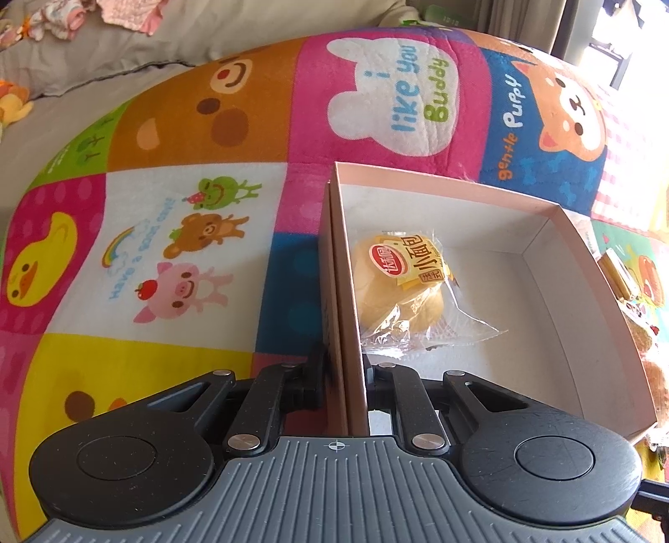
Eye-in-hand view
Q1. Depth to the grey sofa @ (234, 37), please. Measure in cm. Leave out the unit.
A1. 64

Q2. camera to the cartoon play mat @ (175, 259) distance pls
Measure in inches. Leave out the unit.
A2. 8

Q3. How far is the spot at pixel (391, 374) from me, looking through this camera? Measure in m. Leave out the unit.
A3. 0.10

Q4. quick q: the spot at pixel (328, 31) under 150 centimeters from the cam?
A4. yes

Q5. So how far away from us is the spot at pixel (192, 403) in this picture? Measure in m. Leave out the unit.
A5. 0.08

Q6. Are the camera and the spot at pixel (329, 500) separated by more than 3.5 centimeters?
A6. yes

